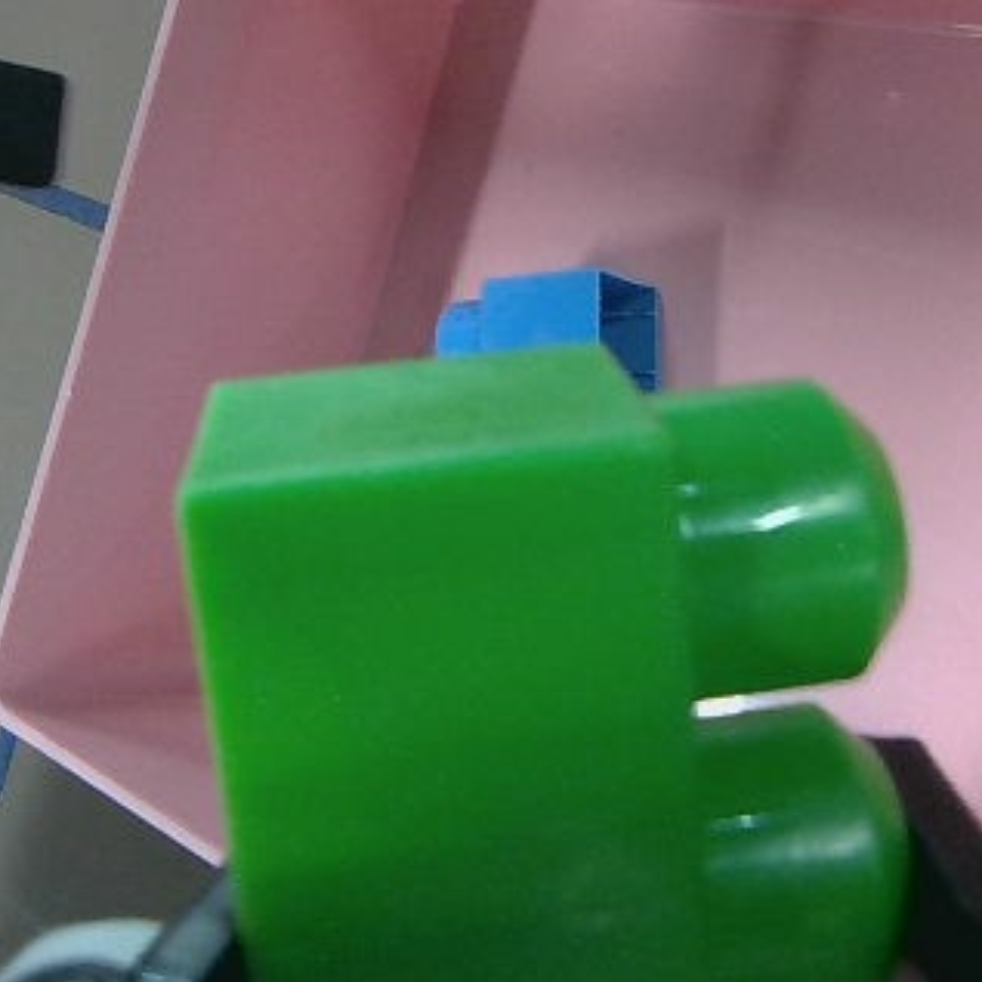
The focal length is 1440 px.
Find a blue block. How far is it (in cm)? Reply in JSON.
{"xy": [588, 304], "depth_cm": 36.4}
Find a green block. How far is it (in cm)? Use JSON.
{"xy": [477, 575], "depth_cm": 11.7}
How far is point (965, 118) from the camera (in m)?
0.352
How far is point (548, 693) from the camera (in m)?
0.119
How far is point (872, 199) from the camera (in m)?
0.362
